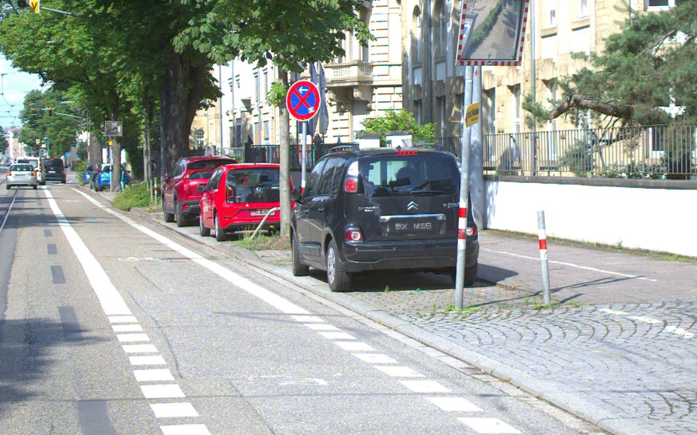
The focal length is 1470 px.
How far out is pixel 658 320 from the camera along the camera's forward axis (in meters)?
13.9

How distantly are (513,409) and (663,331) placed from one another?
3709mm

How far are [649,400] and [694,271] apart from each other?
8973 mm

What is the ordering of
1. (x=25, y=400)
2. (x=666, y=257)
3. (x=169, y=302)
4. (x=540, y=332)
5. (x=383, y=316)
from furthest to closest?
(x=666, y=257)
(x=169, y=302)
(x=383, y=316)
(x=540, y=332)
(x=25, y=400)

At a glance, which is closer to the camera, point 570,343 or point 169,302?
point 570,343

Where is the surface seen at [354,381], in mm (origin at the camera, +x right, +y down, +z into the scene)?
(43, 1165, 10572)

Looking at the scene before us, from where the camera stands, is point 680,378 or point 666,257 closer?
point 680,378

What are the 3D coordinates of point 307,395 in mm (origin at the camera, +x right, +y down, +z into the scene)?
(-276, 1184, 9876)

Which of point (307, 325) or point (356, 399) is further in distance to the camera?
point (307, 325)

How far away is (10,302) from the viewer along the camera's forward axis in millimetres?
16011

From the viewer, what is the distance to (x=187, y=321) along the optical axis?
14291 millimetres

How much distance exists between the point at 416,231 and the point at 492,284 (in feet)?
5.43

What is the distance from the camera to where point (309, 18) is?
25.4 m

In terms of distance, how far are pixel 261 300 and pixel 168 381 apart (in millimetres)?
6404

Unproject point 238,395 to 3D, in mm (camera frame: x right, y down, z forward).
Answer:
(-739, 1187, 9885)

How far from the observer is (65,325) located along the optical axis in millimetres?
13759

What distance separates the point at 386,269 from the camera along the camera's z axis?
16.6 meters

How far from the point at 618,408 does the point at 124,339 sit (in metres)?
4.85

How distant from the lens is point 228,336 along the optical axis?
13092mm

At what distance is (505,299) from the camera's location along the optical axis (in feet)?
53.6

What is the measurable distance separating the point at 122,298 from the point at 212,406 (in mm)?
7380

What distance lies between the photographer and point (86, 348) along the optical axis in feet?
39.8

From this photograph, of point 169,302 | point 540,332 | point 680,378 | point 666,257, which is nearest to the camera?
point 680,378
